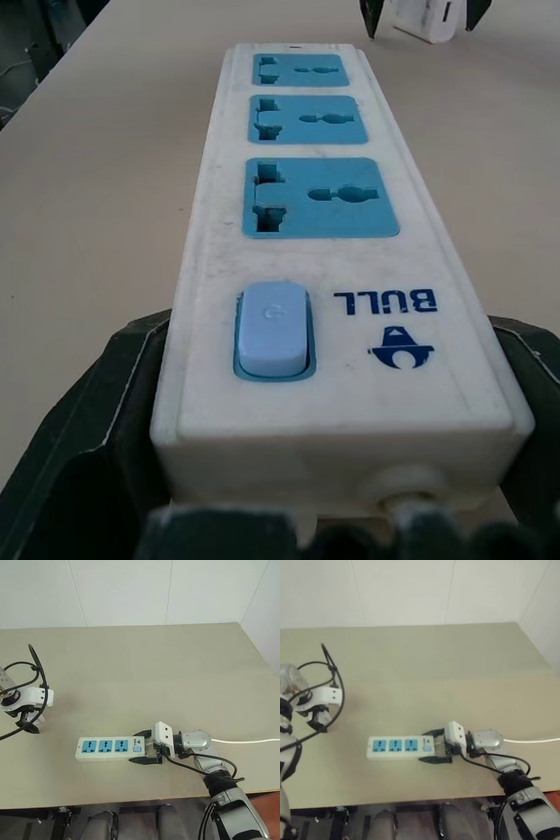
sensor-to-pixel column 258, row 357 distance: 7 cm
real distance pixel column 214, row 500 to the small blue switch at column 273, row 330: 3 cm
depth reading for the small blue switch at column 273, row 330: 7 cm
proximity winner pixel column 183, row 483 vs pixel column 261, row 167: pixel column 183, row 483
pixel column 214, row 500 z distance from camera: 7 cm
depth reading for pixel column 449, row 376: 7 cm
